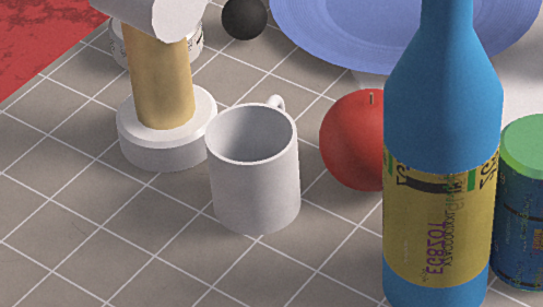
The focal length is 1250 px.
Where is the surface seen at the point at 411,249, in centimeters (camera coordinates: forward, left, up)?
(86.1, -9.5, -6.6)

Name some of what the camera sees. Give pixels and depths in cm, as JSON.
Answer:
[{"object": "ball", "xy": [244, 16], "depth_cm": 113.0}, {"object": "mug", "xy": [254, 185], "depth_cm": 94.2}, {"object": "bottle", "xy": [440, 148], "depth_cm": 78.9}]

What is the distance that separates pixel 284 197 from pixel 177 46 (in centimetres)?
14.4

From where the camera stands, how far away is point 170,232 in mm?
988

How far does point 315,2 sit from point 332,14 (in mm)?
23

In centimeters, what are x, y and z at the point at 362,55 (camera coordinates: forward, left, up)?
(111.7, -8.0, 8.7)

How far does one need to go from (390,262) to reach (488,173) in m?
0.111

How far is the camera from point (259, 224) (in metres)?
0.972

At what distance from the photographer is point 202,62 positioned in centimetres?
114.1

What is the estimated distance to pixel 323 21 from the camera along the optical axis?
1.163 meters

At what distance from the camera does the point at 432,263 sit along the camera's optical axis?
86.3 cm

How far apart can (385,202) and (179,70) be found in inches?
8.71

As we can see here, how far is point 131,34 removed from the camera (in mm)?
962

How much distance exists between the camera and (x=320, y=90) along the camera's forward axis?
1.103 metres

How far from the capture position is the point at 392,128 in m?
0.803
